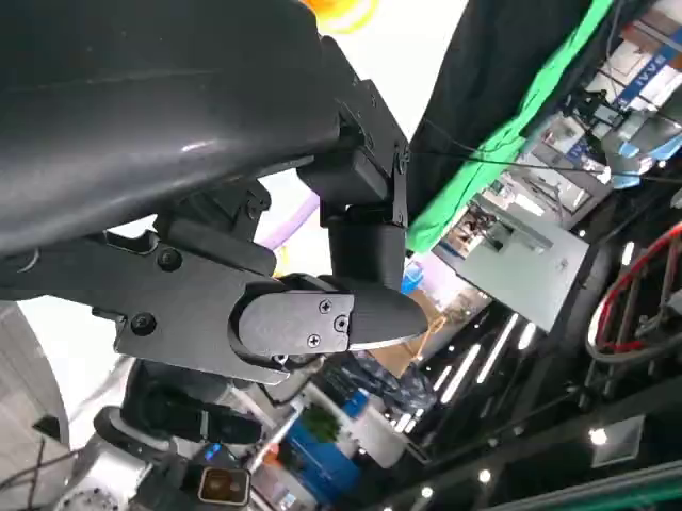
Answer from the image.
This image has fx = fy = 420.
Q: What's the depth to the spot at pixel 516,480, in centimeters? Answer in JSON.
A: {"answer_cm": 336.1}
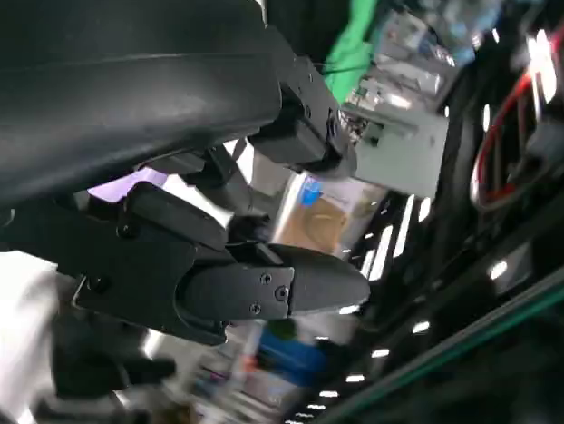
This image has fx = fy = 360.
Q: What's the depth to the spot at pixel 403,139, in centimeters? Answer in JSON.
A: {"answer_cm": 144.4}
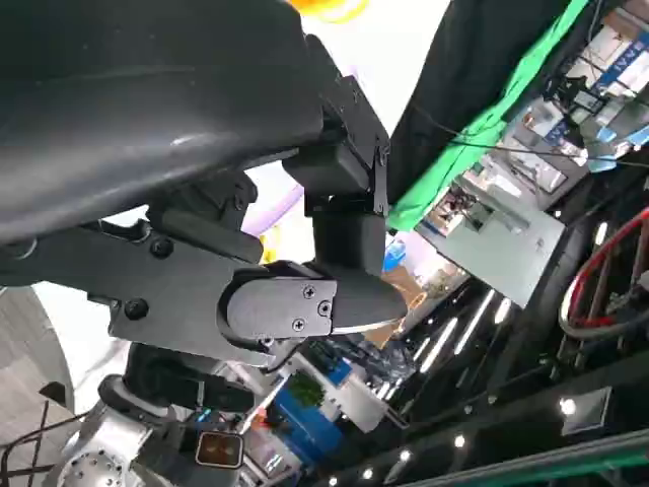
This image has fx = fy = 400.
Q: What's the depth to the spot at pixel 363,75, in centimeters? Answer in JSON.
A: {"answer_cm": 43.4}
